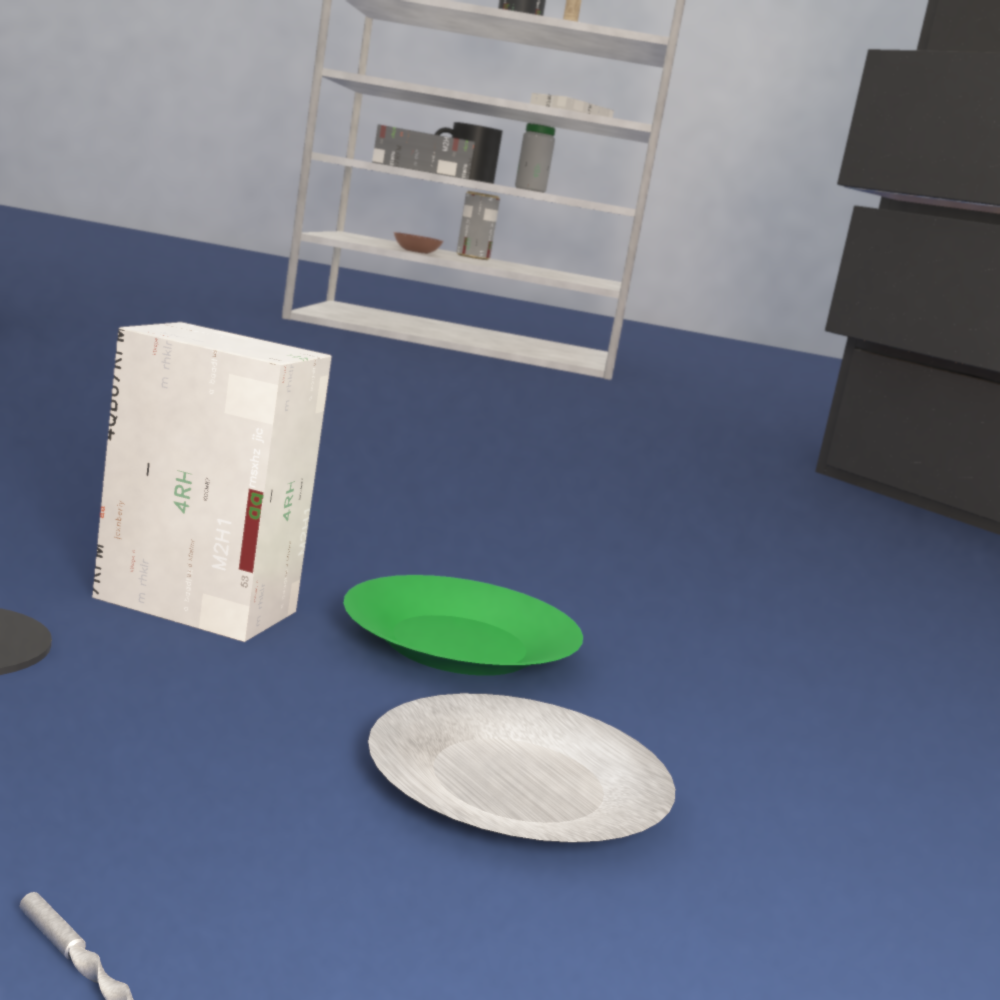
The estimated depth of the box seen at 209,477 from the camera is 0.704 metres.
Going straight from the box seen at 209,477 to the plate seen at 522,767 covers 0.248 metres.
The estimated depth of the plate seen at 522,767 from the camera is 0.613 metres.
Between the surface at 395,636 and the surface at 982,636, the one that comes first in depth is the surface at 395,636.
The range from the camera to the surface at 575,627 is 0.782 metres.
The range from the camera to the surface at 566,731 is 0.648 metres.
In the real scene, the surface at 573,674 and the surface at 575,627 are separated by 0.036 metres, point to point.
In this image, the depth of the surface at 370,672 is roughly 0.707 metres.
